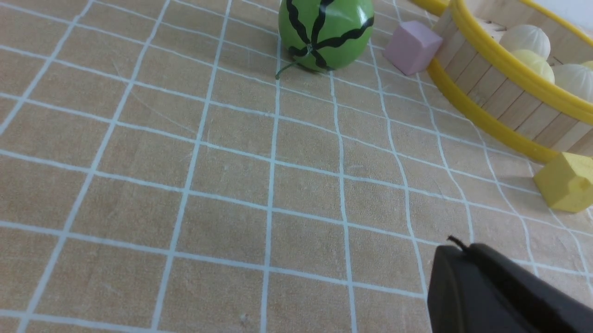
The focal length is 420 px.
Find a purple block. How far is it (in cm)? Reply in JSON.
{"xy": [412, 48], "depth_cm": 39.1}
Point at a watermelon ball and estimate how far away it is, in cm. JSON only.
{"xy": [327, 32], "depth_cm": 30.2}
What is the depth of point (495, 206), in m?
0.317
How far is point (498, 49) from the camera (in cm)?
36.4
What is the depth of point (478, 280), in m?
0.096
